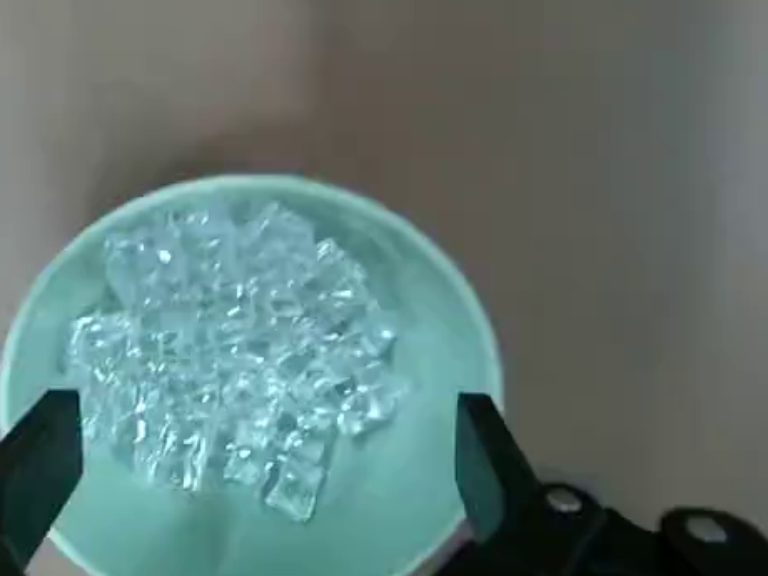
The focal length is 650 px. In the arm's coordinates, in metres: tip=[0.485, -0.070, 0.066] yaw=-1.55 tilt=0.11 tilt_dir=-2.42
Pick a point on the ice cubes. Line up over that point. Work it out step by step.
Ice cubes: at (236, 334)
Going straight down, the gripper lands at: (272, 319)
Offset right in the image ≈ -0.012 m
Offset up in the image ≈ -0.005 m
Image right, in the arm's axes = (cos(yaw), sin(yaw)) = (cos(-1.55), sin(-1.55)) = (0.021, -1.000)
Image up, in the arm's axes = (-sin(yaw), cos(yaw)) = (1.000, 0.021)
Move = offset right × image right + offset up × image up = -0.012 × (0.021, -1.000) + (-0.005) × (1.000, 0.021) = (-0.005, 0.012) m
Target = tip + move = (0.485, -0.070) + (-0.005, 0.012) = (0.480, -0.058) m
Distance to move = √((-0.005)² + 0.012²) = 0.013 m
Lined up before the move (within 0.02 m)? 0.013 < 0.02, so yes
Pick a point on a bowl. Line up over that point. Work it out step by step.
Bowl: at (436, 516)
Going straight down, the gripper lands at: (272, 319)
Offset right in the image ≈ 0.045 m
Offset up in the image ≈ -0.045 m
Image right, in the arm's axes = (cos(yaw), sin(yaw)) = (cos(-1.55), sin(-1.55)) = (0.021, -1.000)
Image up, in the arm's axes = (-sin(yaw), cos(yaw)) = (1.000, 0.021)
Move = offset right × image right + offset up × image up = 0.045 × (0.021, -1.000) + (-0.045) × (1.000, 0.021) = (-0.044, -0.046) m
Target = tip + move = (0.485, -0.070) + (-0.044, -0.046) = (0.441, -0.116) m
Distance to move = √((-0.044)² + (-0.046)²) = 0.064 m
Lined up before the move (within 0.02 m)? 0.064 ≥ 0.02, so no
